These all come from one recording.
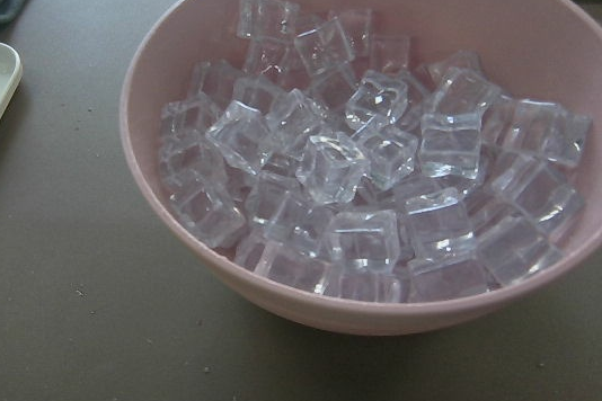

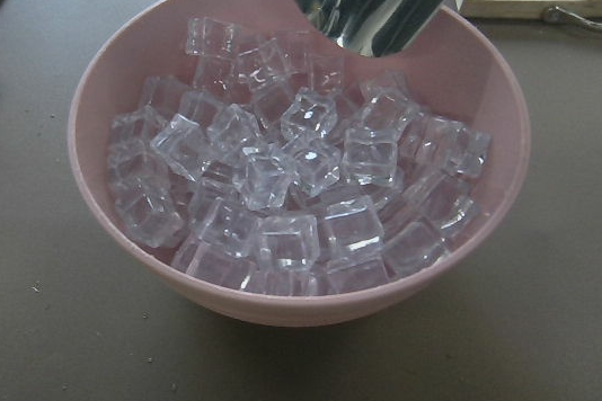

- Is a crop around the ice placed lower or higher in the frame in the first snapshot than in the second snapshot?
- higher
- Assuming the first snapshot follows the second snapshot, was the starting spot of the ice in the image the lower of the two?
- yes
